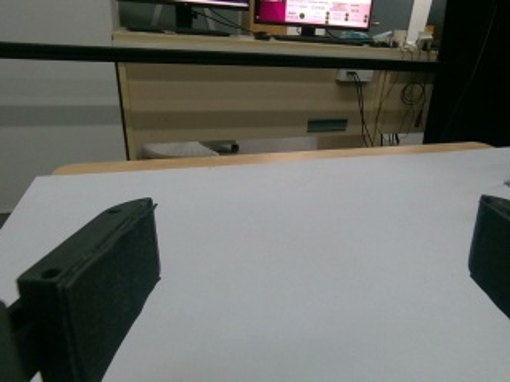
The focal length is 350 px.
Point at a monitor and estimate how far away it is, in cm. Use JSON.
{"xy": [317, 19], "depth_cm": 179.9}
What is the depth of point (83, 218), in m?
0.324
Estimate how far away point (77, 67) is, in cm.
123.5
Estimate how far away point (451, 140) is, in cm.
149.7
